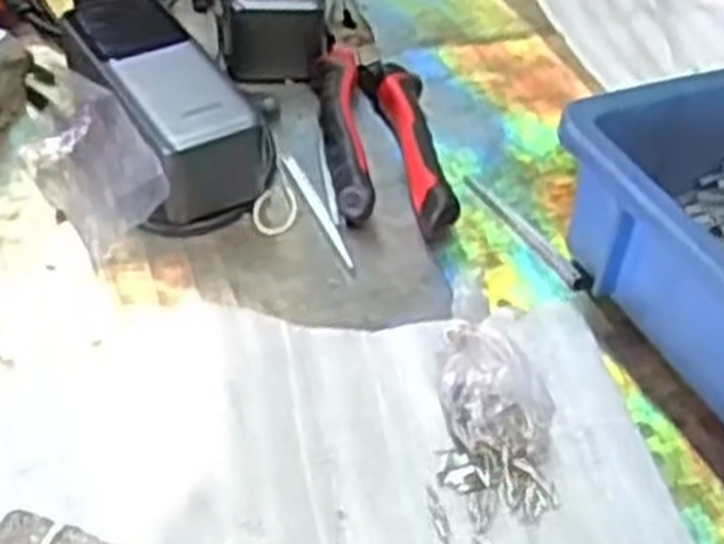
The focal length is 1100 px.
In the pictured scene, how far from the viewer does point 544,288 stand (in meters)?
0.526

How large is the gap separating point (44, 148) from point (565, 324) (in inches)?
10.71

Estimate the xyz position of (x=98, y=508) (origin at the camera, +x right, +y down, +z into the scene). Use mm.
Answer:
(-97, 87, 409)

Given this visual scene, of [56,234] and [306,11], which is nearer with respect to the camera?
[56,234]

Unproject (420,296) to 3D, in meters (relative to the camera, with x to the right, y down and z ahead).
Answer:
(0.028, 0.011, 0.517)

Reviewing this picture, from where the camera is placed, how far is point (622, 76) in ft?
2.128

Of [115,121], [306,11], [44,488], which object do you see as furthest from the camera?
[306,11]

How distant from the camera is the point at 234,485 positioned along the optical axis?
0.410 metres

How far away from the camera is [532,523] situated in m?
0.429

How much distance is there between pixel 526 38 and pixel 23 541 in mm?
472

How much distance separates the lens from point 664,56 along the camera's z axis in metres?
0.694

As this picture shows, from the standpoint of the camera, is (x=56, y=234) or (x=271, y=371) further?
(x=56, y=234)

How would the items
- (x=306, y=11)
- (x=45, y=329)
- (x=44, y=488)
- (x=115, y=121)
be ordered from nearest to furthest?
(x=44, y=488)
(x=45, y=329)
(x=115, y=121)
(x=306, y=11)

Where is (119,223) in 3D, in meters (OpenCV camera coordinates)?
(-0.110, -0.022, 0.504)

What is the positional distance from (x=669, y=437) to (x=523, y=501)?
7.7 cm

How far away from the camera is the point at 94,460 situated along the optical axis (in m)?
0.424

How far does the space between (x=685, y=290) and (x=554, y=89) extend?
225 millimetres

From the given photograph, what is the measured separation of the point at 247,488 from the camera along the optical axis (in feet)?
1.343

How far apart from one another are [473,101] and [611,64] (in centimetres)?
9.0

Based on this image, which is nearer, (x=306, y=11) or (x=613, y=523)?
(x=613, y=523)

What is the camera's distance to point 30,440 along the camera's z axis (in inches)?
16.97

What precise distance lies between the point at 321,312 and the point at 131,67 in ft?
0.514

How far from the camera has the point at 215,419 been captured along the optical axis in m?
0.426
